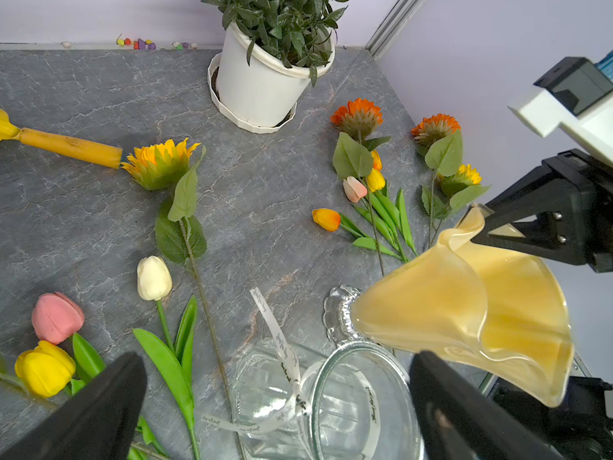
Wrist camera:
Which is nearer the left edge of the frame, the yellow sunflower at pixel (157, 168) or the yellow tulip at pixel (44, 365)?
The yellow tulip
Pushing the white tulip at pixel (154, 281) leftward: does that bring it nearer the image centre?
No
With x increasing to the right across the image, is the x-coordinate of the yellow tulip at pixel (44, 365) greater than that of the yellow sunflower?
No
